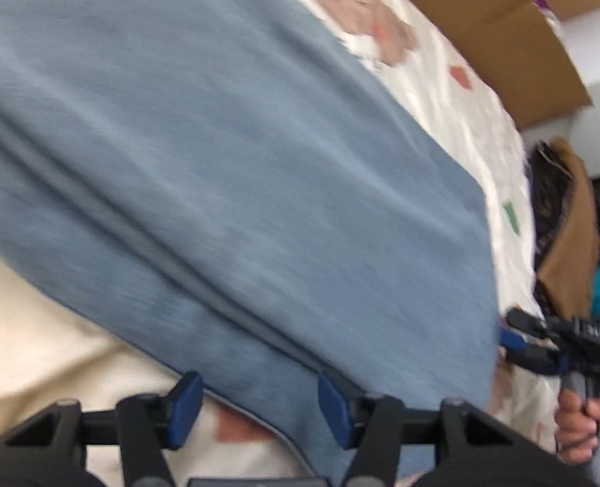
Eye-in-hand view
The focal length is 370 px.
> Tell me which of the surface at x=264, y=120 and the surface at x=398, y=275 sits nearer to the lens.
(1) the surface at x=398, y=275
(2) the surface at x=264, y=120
(2) the surface at x=264, y=120
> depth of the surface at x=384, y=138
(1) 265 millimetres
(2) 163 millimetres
(1) 265 millimetres
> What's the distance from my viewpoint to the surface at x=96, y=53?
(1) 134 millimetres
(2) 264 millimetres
(1) 134 millimetres
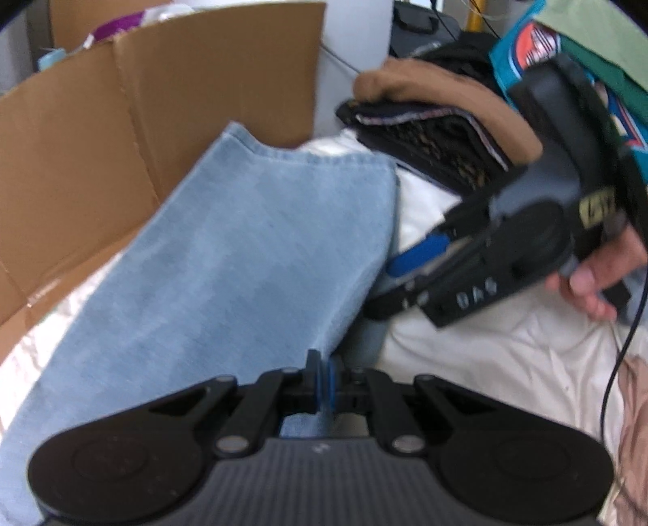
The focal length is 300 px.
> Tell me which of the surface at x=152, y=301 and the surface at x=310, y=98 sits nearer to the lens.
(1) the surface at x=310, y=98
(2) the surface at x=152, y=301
(2) the surface at x=152, y=301
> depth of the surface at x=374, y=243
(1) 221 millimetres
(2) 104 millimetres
(1) 221 millimetres
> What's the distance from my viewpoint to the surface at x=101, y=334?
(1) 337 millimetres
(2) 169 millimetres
(2) 169 millimetres
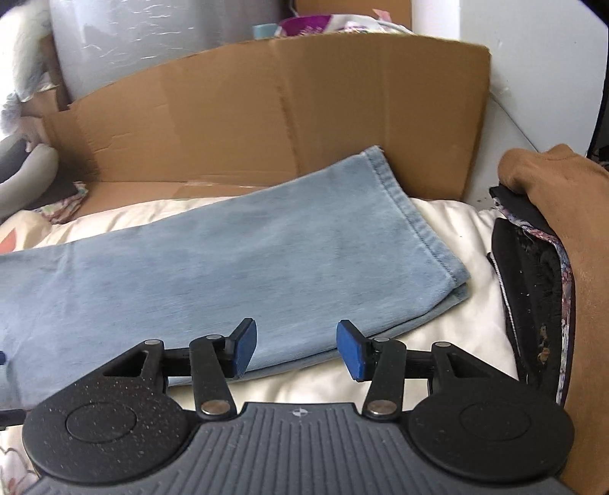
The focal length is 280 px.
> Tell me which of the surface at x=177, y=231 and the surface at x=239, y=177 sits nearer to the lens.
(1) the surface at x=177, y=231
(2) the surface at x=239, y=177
(1) the surface at x=177, y=231
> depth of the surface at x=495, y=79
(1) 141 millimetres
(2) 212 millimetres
(2) 212 millimetres
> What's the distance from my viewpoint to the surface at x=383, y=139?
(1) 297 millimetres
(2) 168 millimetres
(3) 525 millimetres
(1) 297 millimetres
